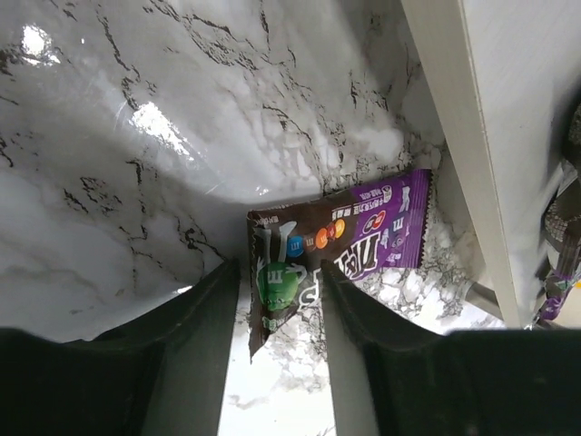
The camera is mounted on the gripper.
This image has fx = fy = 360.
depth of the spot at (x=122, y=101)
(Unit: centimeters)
10.1 cm

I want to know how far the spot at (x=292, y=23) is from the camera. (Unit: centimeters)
12.5 cm

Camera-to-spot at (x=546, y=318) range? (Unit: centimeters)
33.3 cm

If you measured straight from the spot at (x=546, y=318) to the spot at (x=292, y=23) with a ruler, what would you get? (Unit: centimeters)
35.7 cm

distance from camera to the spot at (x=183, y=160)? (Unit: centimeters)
12.0 cm

